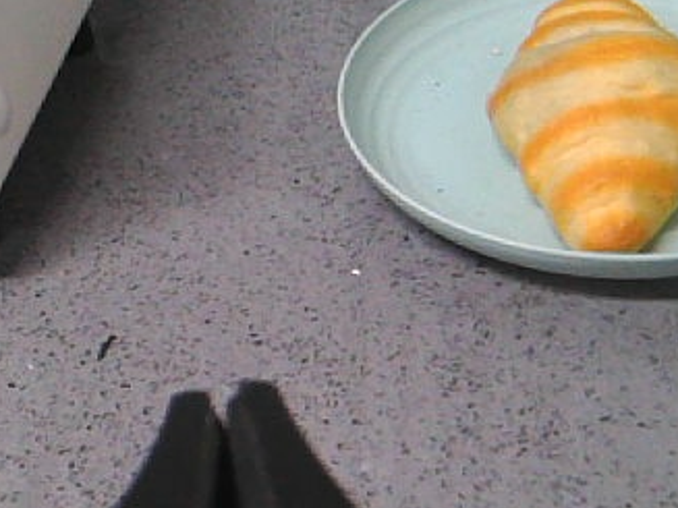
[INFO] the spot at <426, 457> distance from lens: 0.315 meters
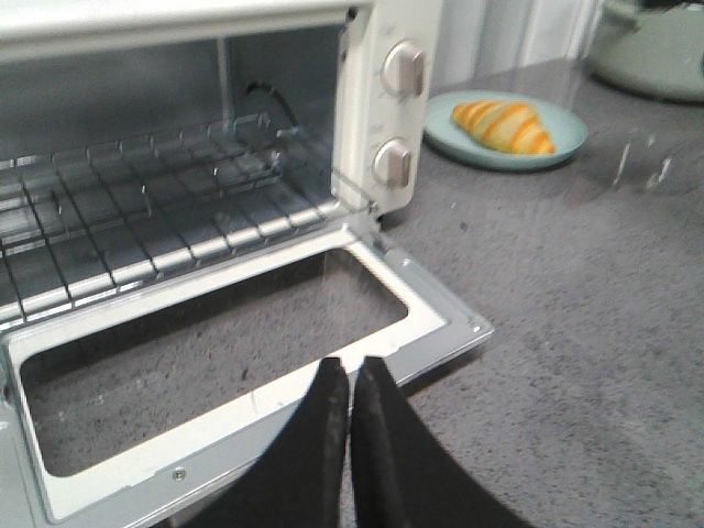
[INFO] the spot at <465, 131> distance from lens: 0.673 meters
